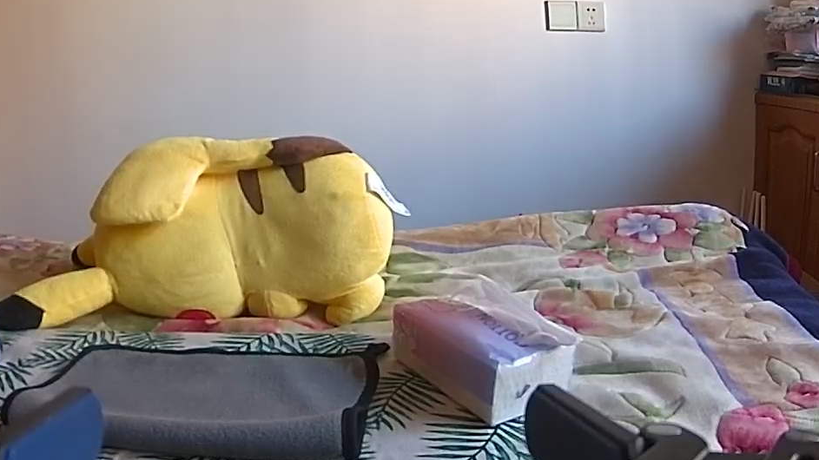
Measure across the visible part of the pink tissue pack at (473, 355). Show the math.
Real size ≈ 9.9 cm
Edge pixels: (447, 394), (516, 295)
Size in the image = √((516 − 447)² + (394 − 295)²) = 121 px
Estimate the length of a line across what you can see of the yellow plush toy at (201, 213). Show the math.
Real size ≈ 21.0 cm
Edge pixels: (200, 138), (203, 310)
Size in the image = √((203 − 200)² + (310 − 138)²) = 172 px
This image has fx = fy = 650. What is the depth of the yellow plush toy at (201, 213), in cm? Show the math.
Distance = focal length × real size / size in the image = 650 × 21.0 / 172 = 79.4 cm
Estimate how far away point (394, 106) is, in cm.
167.9
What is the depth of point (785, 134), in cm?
136.6
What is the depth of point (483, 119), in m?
1.655
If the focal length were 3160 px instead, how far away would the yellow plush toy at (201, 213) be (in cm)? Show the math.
Distance = focal length × real size / size in the image = 3160 × 21.0 / 172 = 385.8 cm
